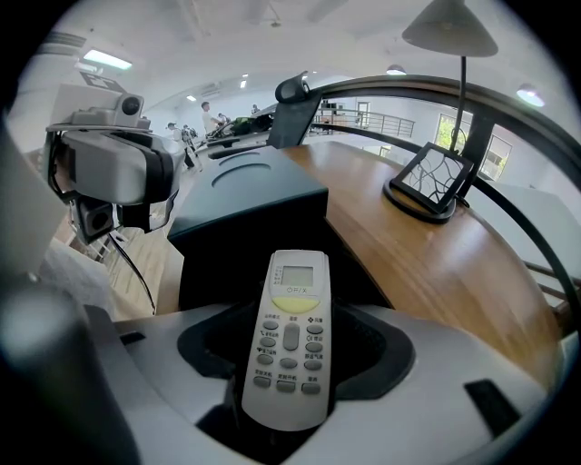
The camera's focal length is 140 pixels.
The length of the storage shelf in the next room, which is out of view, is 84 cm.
**What's the range from the camera to the dark teal container at pixel <250, 204>?**
Around 11 cm.

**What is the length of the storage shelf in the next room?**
84 cm

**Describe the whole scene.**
A gripper's dark pads are around a pale remote control, with a dark box just behind it. To the right is a wooden surface with a lamp and a dark-framed square object, and another robotic arm is on the left. The background is a bright, white-walled room with ceiling lights and people in the distance.

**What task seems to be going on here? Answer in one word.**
Grasping

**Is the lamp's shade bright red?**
No, it's greyish white.

